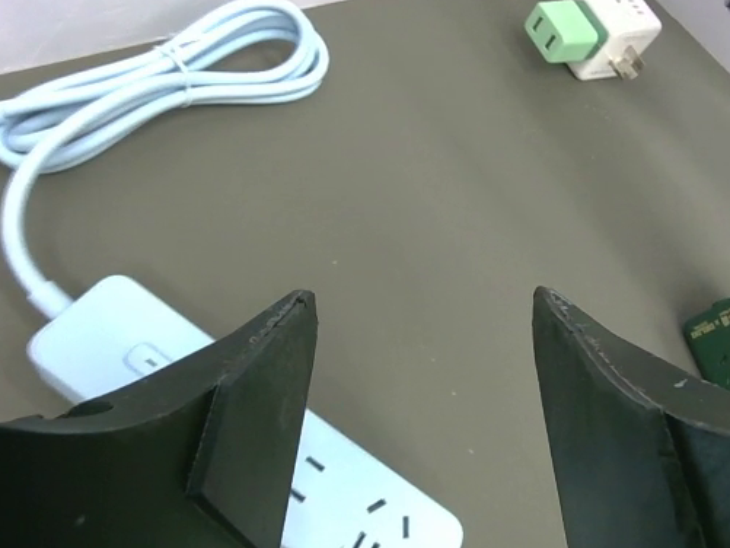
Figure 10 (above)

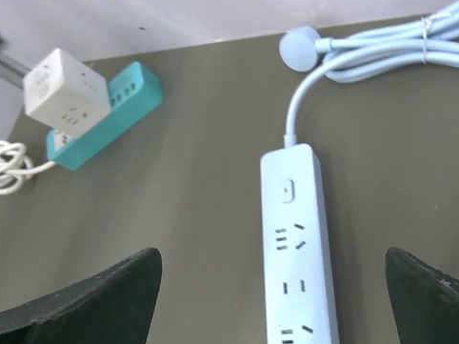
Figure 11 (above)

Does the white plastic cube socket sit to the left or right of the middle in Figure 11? left
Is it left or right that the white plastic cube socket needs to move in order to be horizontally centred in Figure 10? left
